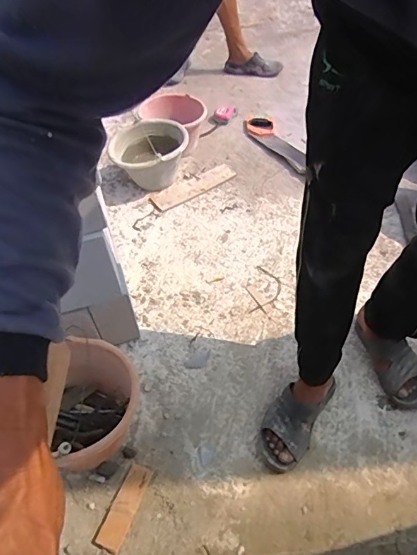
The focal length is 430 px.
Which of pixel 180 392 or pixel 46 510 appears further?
pixel 180 392

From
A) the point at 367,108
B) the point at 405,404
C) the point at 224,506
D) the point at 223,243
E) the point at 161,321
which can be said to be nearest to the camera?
the point at 367,108

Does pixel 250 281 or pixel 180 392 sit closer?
pixel 180 392

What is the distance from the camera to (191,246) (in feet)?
4.576

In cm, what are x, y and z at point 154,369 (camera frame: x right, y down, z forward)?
(-14.1, 23.9, 110.6)

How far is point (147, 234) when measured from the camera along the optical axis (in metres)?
1.436

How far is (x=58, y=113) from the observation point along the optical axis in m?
0.259

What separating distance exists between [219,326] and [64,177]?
927 millimetres

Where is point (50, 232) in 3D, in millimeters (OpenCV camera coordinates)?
(-103, -30, 281)

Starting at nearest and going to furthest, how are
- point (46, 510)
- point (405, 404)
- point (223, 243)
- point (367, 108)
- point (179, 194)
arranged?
point (46, 510) → point (367, 108) → point (405, 404) → point (223, 243) → point (179, 194)

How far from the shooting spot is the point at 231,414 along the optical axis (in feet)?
3.332

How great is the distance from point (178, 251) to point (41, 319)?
113.0cm

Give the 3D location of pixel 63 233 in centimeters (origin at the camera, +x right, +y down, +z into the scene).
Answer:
(-9.9, -3.0, 29.2)

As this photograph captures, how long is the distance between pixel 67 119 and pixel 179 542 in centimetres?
85.9

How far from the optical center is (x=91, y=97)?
0.847 ft

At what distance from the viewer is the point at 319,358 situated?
849mm

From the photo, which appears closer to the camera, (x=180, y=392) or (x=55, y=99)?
(x=55, y=99)

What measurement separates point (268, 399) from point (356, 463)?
23.5cm

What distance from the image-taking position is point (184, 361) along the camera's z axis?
111.9 cm

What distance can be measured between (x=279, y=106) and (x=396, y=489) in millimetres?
1639

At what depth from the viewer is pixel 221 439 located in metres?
0.979

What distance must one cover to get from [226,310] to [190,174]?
65.5 centimetres

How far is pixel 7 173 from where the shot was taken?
262 mm
